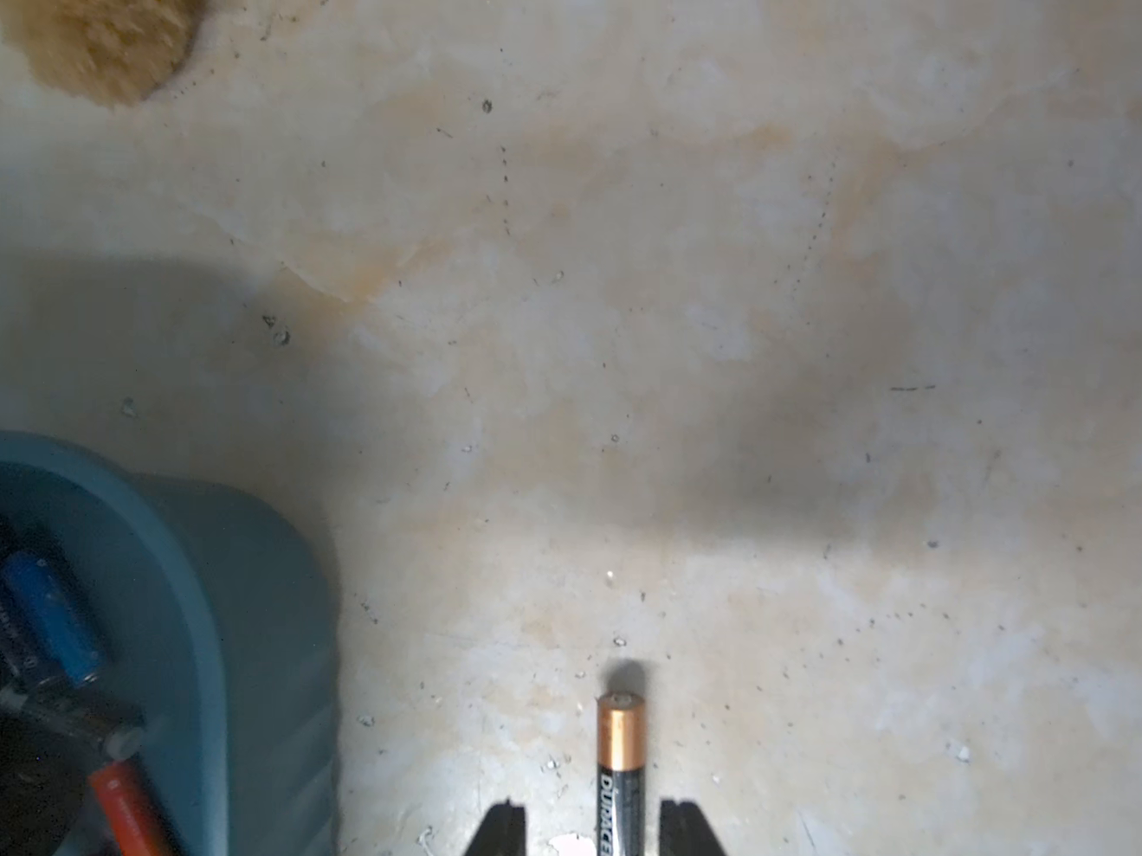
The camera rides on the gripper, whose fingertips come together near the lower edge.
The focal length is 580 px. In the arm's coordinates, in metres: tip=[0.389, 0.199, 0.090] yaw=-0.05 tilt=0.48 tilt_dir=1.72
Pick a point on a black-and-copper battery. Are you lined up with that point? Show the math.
Black-and-copper battery: at (621, 709)
Going straight down, the gripper lands at: (606, 708)
Offset right in the picture ≈ 0.004 m
Offset up in the picture ≈ -0.001 m
Picture right, in the arm's axes = (cos(yaw), sin(yaw)) = (cos(-0.05), sin(-0.05)) = (0.999, -0.050)
Picture up, in the arm's axes = (-sin(yaw), cos(yaw)) = (0.050, 0.999)
Move = offset right * picture right + offset up * picture up = 0.004 * (0.999, -0.050) + (-0.001) * (0.050, 0.999) = (0.004, -0.001) m
Goal = tip + move = (0.389, 0.199) + (0.004, -0.001) = (0.393, 0.198) m
Distance to move = sqrt(0.004^2 + (-0.001)^2) = 0.004 m
Lined up (within 0.02 m)? 0.004 < 0.02, so yes
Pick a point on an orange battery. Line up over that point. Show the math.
Orange battery: at (119, 785)
Going straight down, the gripper lands at: (606, 708)
Offset right in the picture ≈ -0.145 m
Offset up in the picture ≈ -0.027 m
Picture right, in the arm's axes = (cos(yaw), sin(yaw)) = (cos(-0.05), sin(-0.05)) = (0.999, -0.050)
Picture up, in the arm's axes = (-sin(yaw), cos(yaw)) = (0.050, 0.999)
Move = offset right * picture right + offset up * picture up = -0.145 * (0.999, -0.050) + (-0.027) * (0.050, 0.999) = (-0.146, -0.020) m
Goal = tip + move = (0.389, 0.199) + (-0.146, -0.020) = (0.243, 0.179) m
Distance to move = sqrt((-0.146)^2 + (-0.020)^2) = 0.147 m
Lined up before moving (within 0.02 m)? 0.147 >= 0.02, so no
